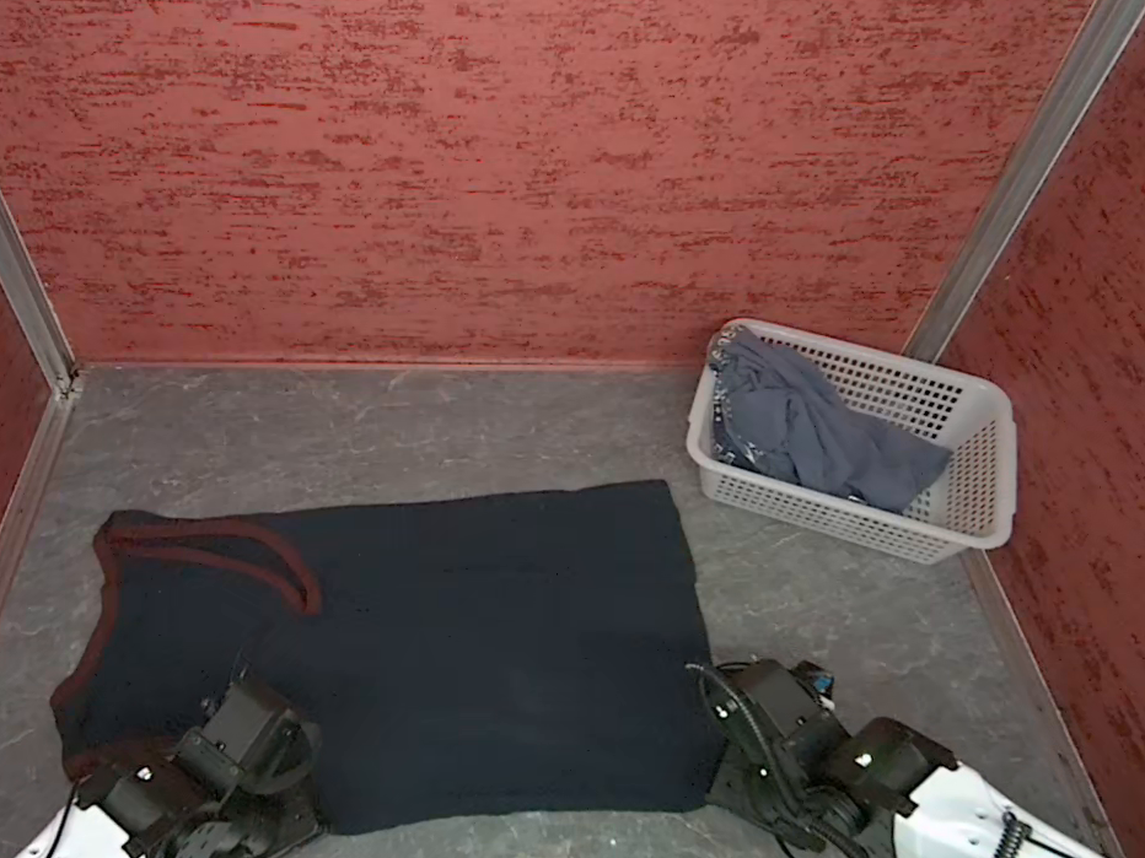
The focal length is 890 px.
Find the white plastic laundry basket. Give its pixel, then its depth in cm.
(807, 435), 104.5 cm
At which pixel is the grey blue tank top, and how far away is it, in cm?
(769, 413), 103.8 cm
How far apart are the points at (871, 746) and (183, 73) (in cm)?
89.4
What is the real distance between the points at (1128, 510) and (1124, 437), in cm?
7.3
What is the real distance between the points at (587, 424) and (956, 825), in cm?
71.0
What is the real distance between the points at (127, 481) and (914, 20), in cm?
101.7
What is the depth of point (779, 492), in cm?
101.1
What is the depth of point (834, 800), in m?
0.589
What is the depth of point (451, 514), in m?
1.079
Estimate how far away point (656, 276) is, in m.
1.153
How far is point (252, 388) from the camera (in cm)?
122.4
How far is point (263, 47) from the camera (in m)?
0.922
